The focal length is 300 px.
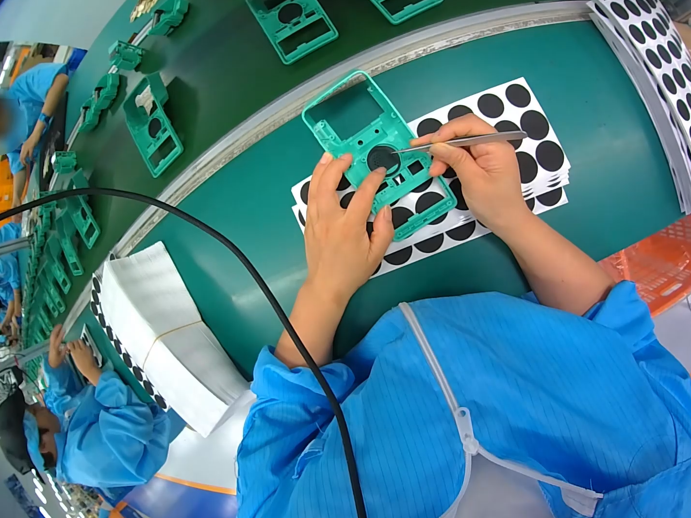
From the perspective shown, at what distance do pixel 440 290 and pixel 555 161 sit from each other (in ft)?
0.659

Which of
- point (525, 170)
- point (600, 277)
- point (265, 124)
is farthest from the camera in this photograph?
point (265, 124)

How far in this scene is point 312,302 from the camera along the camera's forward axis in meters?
0.312

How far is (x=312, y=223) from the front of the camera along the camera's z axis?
11.86 inches

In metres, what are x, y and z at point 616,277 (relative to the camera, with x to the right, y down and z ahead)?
(0.671, 0.034, 0.516)

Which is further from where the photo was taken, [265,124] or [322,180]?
[265,124]

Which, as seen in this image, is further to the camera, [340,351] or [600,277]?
[340,351]

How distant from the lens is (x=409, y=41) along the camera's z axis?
28.3 cm

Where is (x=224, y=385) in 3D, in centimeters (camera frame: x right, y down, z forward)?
(-17.0, 17.0, 36.2)

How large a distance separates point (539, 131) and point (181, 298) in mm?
533

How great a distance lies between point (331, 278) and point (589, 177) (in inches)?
12.42

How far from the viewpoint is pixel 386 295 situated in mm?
351

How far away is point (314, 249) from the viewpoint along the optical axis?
0.312m

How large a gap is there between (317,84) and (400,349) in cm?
31.1

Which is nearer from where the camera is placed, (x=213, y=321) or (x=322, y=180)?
(x=322, y=180)

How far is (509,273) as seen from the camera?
30.3 cm

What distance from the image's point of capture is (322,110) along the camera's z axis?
323 mm

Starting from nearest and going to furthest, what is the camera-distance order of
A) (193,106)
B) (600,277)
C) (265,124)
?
(600,277) < (265,124) < (193,106)

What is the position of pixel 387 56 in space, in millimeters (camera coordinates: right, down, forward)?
(43, -242, 294)

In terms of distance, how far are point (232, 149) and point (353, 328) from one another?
0.290 m

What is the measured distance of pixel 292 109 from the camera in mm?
337

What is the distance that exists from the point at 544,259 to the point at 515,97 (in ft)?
0.594

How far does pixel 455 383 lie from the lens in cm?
18.7
